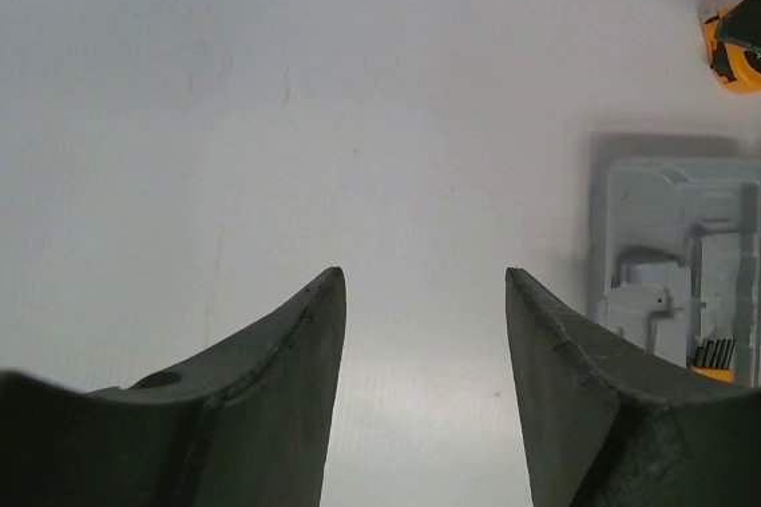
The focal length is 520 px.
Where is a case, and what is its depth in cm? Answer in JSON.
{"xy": [688, 230], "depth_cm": 34.2}
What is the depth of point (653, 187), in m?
0.335
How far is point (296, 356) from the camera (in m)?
0.094
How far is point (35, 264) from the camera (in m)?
0.256
